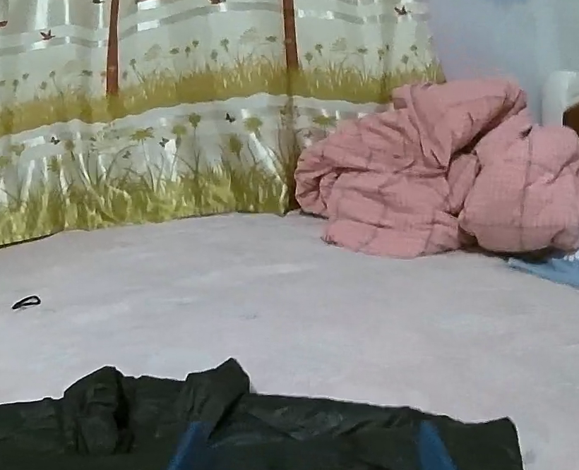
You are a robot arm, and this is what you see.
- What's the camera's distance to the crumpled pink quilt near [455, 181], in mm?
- 821 mm
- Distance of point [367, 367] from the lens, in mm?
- 414 mm
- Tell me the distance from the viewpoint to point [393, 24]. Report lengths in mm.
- 1124 mm
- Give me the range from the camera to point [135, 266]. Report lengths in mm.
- 799 mm
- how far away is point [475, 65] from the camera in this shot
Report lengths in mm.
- 1168 mm
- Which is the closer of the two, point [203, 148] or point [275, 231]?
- point [275, 231]
